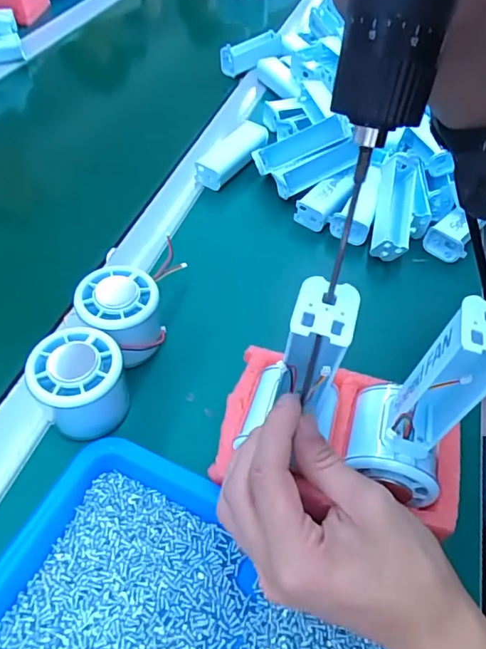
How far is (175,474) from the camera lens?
29.6 cm

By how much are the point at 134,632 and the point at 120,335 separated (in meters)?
0.17

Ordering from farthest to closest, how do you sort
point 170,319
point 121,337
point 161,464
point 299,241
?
point 299,241 → point 170,319 → point 121,337 → point 161,464

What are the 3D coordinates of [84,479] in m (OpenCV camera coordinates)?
(-0.098, 0.096, 0.299)

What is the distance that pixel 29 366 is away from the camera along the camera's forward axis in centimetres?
30.0

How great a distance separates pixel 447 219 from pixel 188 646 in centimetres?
41.1

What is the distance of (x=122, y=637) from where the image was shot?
0.843ft

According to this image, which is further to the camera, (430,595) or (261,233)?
(261,233)

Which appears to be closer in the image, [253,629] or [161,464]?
[253,629]

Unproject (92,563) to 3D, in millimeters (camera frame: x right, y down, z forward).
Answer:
(-86, 137, 277)

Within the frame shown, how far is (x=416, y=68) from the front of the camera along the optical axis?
14.6cm

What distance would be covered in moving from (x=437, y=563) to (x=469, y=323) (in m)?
0.10

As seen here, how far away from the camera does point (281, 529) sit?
190 millimetres

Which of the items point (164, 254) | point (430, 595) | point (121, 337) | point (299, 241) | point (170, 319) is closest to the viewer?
point (430, 595)

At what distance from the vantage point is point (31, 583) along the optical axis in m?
0.27

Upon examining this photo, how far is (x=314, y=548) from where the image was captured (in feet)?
0.62

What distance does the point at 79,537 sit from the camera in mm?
284

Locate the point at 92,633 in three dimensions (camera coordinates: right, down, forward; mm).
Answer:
(-80, 164, 258)

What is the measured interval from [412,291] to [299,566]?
0.34 metres

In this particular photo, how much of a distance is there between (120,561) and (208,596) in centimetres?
5.5

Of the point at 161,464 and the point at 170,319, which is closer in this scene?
the point at 161,464

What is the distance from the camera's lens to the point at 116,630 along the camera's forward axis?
0.850 feet

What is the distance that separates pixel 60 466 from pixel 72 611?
0.09 m
